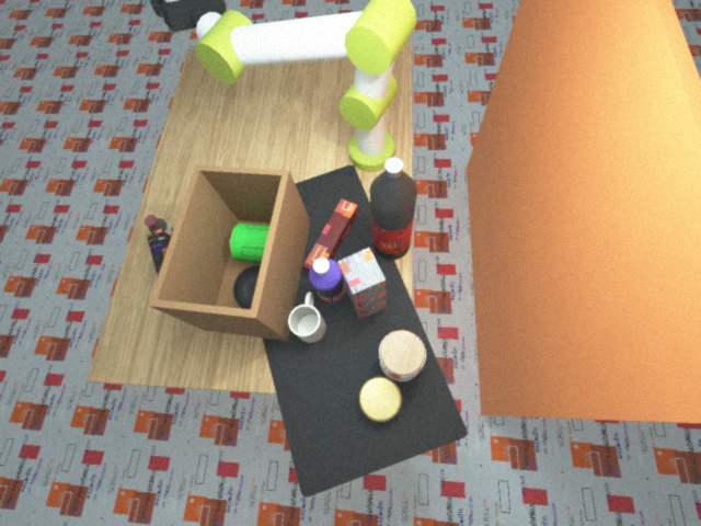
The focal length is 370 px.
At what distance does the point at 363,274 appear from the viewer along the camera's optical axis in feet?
2.202

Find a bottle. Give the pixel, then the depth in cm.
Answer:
(328, 281), 75.2 cm

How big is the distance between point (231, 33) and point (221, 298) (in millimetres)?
560

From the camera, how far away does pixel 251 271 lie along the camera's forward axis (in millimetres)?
883

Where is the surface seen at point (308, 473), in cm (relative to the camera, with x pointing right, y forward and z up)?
(-8.3, 73.8, -41.6)

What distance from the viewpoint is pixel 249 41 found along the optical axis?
0.718 metres

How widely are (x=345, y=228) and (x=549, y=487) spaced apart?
3.707ft

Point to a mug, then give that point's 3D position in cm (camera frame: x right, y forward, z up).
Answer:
[307,321], at (-9.8, 84.8, -13.3)

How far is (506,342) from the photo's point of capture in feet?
3.539

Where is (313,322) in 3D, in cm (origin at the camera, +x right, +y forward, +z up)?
(-8.3, 84.5, -13.5)

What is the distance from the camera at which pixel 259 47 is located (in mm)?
718

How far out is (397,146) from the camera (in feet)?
3.308

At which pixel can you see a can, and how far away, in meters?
(380, 399), 0.744 meters

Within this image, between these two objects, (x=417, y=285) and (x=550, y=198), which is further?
(x=417, y=285)

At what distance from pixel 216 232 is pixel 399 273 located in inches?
16.95

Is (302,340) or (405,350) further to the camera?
(302,340)

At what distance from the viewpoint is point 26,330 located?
5.370ft

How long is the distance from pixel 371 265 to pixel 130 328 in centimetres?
61.5

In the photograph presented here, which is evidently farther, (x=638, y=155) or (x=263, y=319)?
(x=263, y=319)

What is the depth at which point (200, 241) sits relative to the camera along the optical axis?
2.598ft
